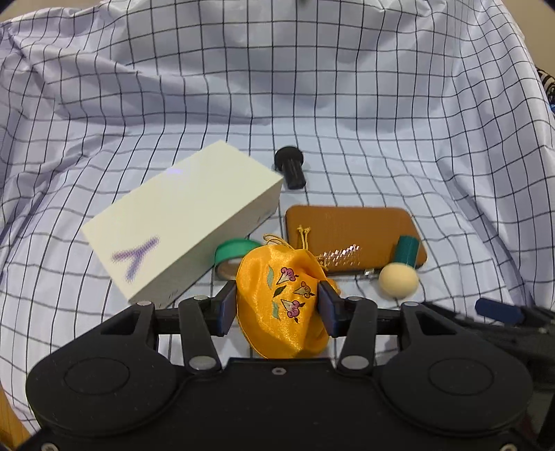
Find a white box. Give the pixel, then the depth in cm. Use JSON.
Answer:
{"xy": [183, 218], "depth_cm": 20.1}

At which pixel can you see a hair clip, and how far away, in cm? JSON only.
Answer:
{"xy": [342, 256], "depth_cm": 23.7}

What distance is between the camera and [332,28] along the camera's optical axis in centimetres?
29.4

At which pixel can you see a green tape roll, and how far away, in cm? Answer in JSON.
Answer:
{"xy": [232, 255], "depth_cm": 19.7}

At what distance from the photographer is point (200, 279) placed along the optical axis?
0.23 meters

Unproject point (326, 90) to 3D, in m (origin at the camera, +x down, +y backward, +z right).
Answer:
(-0.215, -0.365, 0.074)

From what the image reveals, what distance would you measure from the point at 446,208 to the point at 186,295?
339 millimetres

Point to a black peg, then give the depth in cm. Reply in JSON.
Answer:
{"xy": [291, 166], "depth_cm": 30.6}

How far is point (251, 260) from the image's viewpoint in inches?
5.64

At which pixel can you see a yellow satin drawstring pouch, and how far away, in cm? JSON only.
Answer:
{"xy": [283, 301], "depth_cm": 13.0}

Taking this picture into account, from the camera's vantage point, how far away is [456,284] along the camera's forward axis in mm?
231

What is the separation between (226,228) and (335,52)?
31.5 cm

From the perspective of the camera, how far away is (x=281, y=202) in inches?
11.70

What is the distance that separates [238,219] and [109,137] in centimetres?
28.6

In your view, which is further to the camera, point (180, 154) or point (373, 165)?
point (373, 165)

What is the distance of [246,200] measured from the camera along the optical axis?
0.22 m

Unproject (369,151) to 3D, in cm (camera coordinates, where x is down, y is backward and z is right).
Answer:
(-11.8, -37.9, 14.2)

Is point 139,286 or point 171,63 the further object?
point 171,63

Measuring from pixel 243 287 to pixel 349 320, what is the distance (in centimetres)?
6.0

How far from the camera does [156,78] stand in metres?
0.28

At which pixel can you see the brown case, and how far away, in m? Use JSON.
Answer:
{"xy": [350, 232], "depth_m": 0.254}

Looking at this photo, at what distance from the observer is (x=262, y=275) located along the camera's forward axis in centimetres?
13.8

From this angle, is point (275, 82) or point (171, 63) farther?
point (275, 82)
